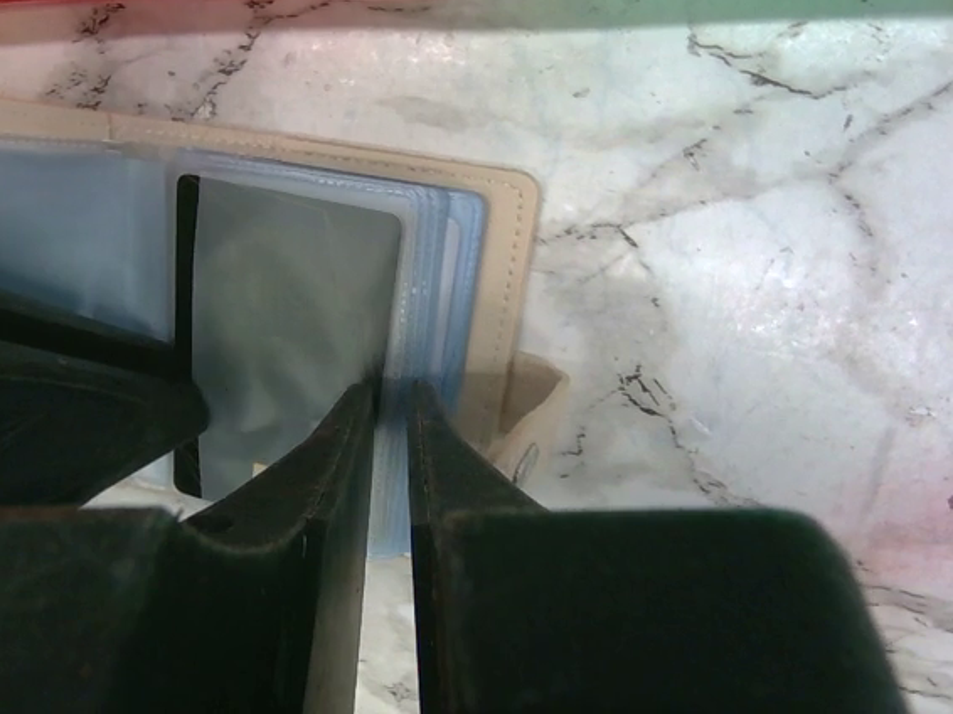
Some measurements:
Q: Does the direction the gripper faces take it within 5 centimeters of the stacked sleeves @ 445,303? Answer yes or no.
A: yes
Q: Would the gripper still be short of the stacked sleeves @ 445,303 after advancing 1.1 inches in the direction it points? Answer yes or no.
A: no
